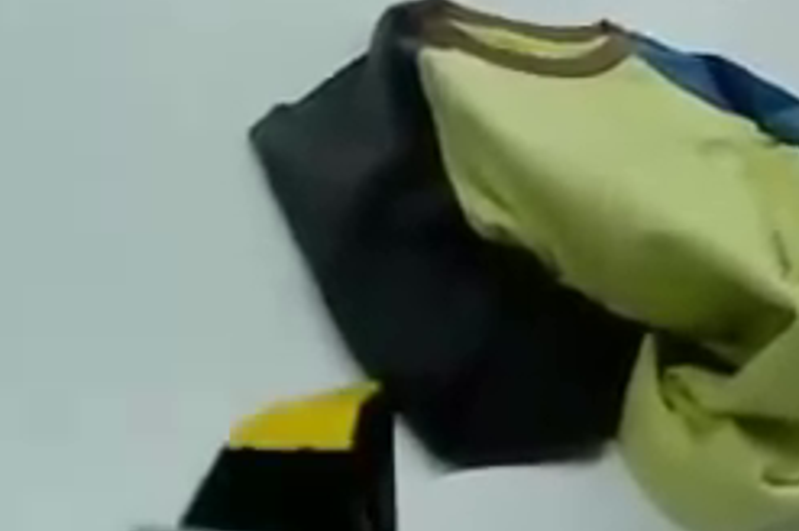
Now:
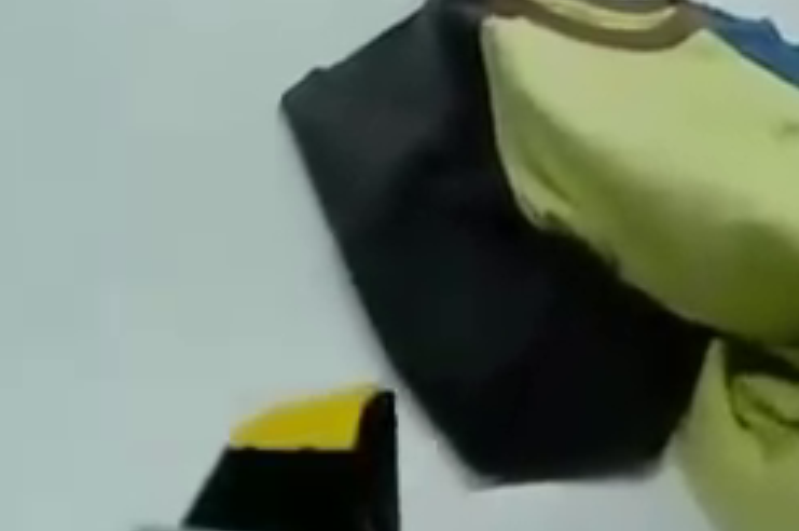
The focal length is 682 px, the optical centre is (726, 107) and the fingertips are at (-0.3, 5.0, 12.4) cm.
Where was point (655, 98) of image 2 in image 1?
[584, 119]
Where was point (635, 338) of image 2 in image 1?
[576, 336]
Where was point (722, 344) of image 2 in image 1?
[654, 339]
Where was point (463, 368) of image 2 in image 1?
[425, 367]
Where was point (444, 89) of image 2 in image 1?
[394, 116]
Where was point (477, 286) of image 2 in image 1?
[433, 294]
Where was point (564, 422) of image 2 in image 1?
[517, 413]
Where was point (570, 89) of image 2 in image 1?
[509, 112]
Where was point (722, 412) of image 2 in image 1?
[654, 402]
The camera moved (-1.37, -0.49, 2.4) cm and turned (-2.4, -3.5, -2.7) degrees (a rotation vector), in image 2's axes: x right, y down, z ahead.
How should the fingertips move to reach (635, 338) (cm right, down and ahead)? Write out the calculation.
Same point in image 1: (576, 336)
Lens distortion: too large to triangulate
Depth ≈ 21.1 cm
Right of the camera ≈ -3.0 cm
Down from the camera ≈ 7.5 cm
Offset = (right, down, depth) − fingertips = (-3.0, 7.5, 21.1) − (-0.3, 5.0, 12.4) = (-2.7, 2.5, 8.7) cm
Would closing now pinch that exact spot? no
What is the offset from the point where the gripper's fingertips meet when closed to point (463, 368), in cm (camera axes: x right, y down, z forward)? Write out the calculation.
Same point in image 1: (425, 367)
Lens distortion: too large to triangulate
Depth ≈ 17.7 cm
Right of the camera ≈ -7.6 cm
Down from the camera ≈ 7.6 cm
Offset = (right, down, depth) − fingertips = (-7.6, 7.6, 17.7) − (-0.3, 5.0, 12.4) = (-7.3, 2.6, 5.3) cm
Would closing now pinch that exact spot? no
